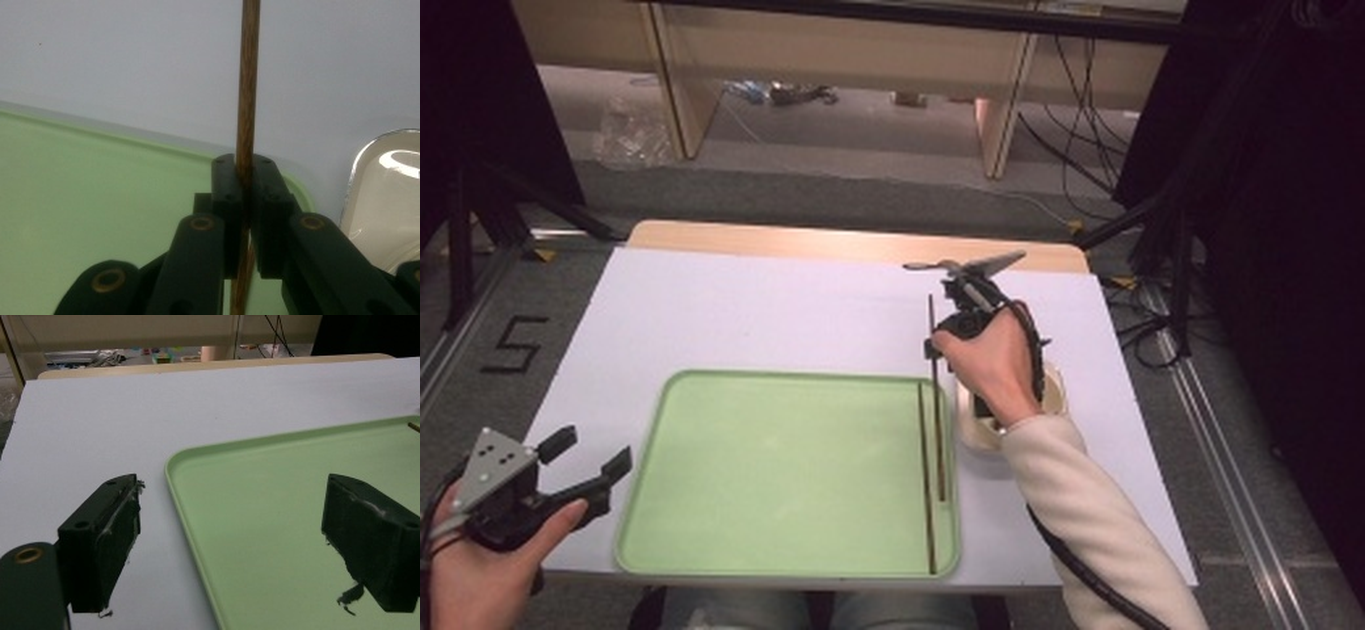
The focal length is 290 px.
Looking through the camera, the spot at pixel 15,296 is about 0.24 m away.
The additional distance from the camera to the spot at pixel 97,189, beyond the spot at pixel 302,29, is 0.03 m.
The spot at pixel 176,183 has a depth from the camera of 0.21 m.
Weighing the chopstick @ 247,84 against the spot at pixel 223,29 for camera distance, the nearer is the chopstick @ 247,84.
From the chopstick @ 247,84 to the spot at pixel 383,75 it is 0.13 m.
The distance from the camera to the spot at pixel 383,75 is 0.18 m.
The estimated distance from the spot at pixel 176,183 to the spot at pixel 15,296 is 0.18 m.
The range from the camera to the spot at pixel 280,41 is 0.20 m.
